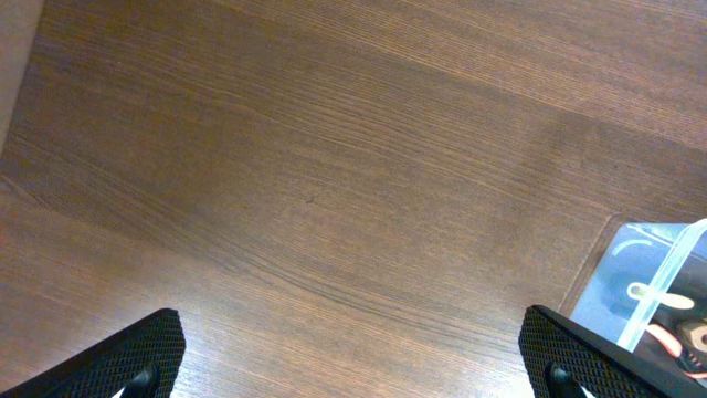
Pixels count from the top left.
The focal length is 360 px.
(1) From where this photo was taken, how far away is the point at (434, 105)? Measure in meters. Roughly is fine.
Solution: About 0.38 m from the camera.
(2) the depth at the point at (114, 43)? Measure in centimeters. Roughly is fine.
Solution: It's 41 cm away.
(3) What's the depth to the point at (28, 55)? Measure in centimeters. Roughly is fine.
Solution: It's about 41 cm away.
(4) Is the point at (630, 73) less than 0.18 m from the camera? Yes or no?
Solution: no
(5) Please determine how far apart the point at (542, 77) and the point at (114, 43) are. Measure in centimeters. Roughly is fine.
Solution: Straight line: 47 cm.
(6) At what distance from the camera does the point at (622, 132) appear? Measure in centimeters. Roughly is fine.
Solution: 36 cm.
